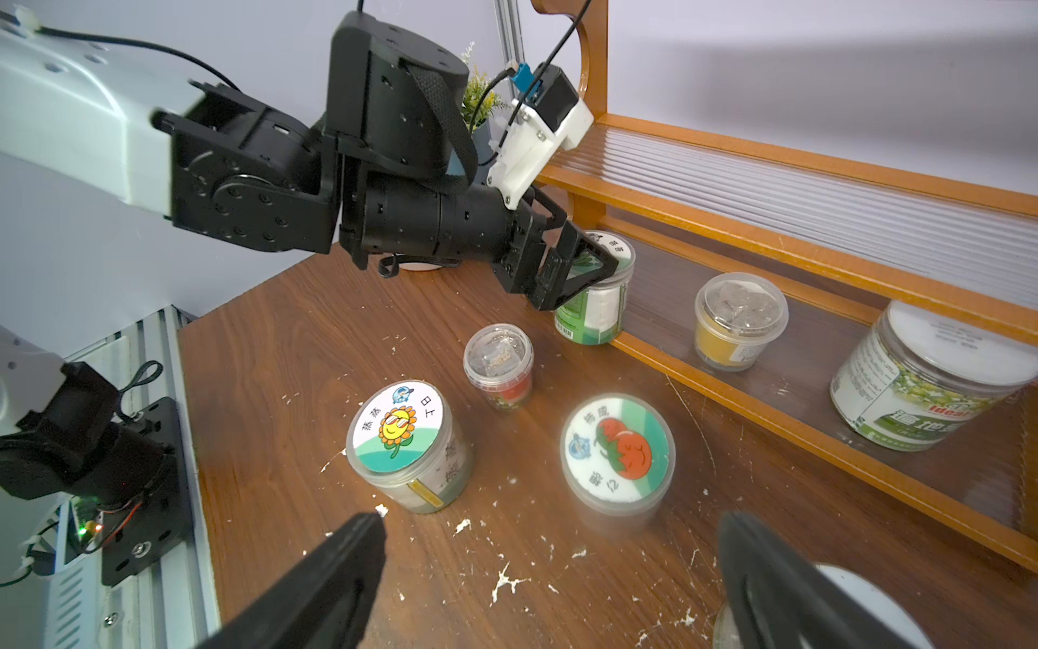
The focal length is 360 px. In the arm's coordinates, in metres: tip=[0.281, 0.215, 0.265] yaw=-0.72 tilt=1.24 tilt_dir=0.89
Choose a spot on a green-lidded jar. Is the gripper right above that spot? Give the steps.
Green-lidded jar: pixel (589, 318)
Spot straight below the gripper: (568, 644)
Gap right in the image ≈ 0.040 m
Gap up in the image ≈ 0.248 m
Image right, in the arm's axes = (cos(yaw), sin(yaw)) = (cos(-0.72), sin(-0.72)) = (0.752, -0.659)
Image up, in the arm's axes = (-sin(yaw), cos(yaw)) = (0.659, 0.752)
Move = gap right × image right + gap up × image up = 0.040 × (0.752, -0.659) + 0.248 × (0.659, 0.752) = (0.194, 0.160) m
Target = tip + move = (0.281, 0.215) + (0.194, 0.160) = (0.475, 0.375) m
Length of the move = √(0.194² + 0.160²) = 0.251 m
Lined up (within 0.02 m)? 0.251 ≥ 0.02, so no
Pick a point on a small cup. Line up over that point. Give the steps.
Small cup: pixel (499, 350)
Spot straight below the gripper: (568, 644)
Gap right in the image ≈ -0.057 m
Gap up in the image ≈ 0.221 m
Image right, in the arm's axes = (cos(yaw), sin(yaw)) = (cos(-0.72), sin(-0.72)) = (0.752, -0.659)
Image up, in the arm's axes = (-sin(yaw), cos(yaw)) = (0.659, 0.752)
Move = gap right × image right + gap up × image up = -0.057 × (0.752, -0.659) + 0.221 × (0.659, 0.752) = (0.103, 0.204) m
Target = tip + move = (0.281, 0.215) + (0.103, 0.204) = (0.384, 0.419) m
Length of the move = √(0.103² + 0.204²) = 0.229 m
Lined up before moving (within 0.02 m)? 0.229 ≥ 0.02, so no
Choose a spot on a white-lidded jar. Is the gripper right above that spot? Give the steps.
White-lidded jar: pixel (408, 451)
Spot straight below the gripper: (568, 644)
Gap right in the image ≈ -0.119 m
Gap up in the image ≈ 0.105 m
Image right, in the arm's axes = (cos(yaw), sin(yaw)) = (cos(-0.72), sin(-0.72)) = (0.752, -0.659)
Image up, in the arm's axes = (-sin(yaw), cos(yaw)) = (0.659, 0.752)
Move = gap right × image right + gap up × image up = -0.119 × (0.752, -0.659) + 0.105 × (0.659, 0.752) = (-0.020, 0.157) m
Target = tip + move = (0.281, 0.215) + (-0.020, 0.157) = (0.261, 0.372) m
Length of the move = √((-0.020)² + 0.157²) = 0.158 m
Lined up (within 0.02 m)? 0.158 ≥ 0.02, so no
